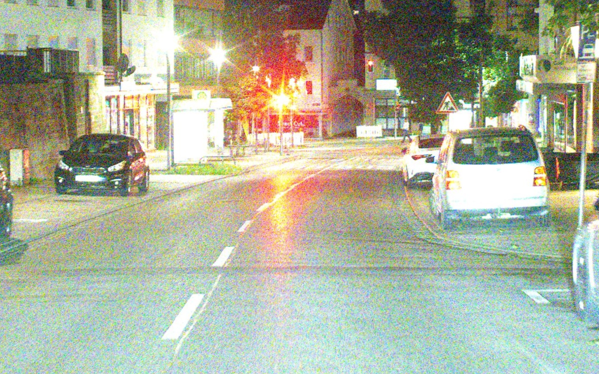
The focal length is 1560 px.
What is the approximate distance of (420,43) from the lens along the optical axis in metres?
55.4

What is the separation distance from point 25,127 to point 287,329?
103ft

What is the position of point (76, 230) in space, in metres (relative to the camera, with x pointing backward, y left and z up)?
(-24.96, 3.55, -0.70)

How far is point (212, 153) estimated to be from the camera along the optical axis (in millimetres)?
62412

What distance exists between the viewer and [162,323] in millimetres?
12460

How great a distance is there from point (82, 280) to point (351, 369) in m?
6.59

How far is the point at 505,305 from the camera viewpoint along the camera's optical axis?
1365cm

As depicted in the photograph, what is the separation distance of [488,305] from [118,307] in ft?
10.7

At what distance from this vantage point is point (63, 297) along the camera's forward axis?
1444 centimetres

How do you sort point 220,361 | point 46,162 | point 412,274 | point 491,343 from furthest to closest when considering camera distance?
point 46,162 > point 412,274 > point 491,343 > point 220,361

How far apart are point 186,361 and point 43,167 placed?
34.5m

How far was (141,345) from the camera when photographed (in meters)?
11.1

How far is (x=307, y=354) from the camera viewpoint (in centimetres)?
1059

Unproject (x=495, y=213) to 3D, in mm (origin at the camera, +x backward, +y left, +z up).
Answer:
(-24121, -3044, -404)

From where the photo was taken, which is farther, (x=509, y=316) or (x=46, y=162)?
(x=46, y=162)

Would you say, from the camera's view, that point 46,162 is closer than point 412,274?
No

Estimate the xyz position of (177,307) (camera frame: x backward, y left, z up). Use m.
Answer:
(-13.61, 1.06, -1.04)

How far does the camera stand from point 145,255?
1959 cm

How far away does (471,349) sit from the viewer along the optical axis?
1107cm

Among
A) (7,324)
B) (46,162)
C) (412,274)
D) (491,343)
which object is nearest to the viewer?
(491,343)

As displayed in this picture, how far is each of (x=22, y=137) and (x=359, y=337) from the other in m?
31.4

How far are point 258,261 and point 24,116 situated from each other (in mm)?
25090
